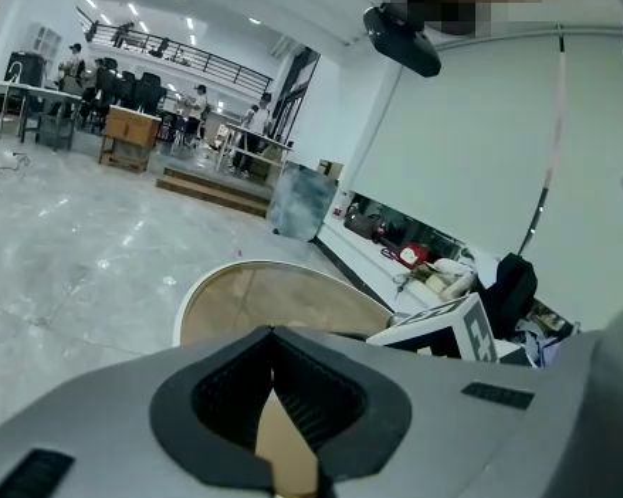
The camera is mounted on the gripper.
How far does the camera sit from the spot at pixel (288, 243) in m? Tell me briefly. Maybe 2.20 m.
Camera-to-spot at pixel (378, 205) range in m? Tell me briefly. 2.33 m.
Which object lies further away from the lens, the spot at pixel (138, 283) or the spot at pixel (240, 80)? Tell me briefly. The more distant is the spot at pixel (240, 80).
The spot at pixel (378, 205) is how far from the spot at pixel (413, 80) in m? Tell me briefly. ~1.41 m
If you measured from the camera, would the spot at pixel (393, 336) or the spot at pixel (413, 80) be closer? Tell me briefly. The spot at pixel (393, 336) is nearer.
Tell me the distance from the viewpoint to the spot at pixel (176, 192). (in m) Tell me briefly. I'd estimate 2.03 m.
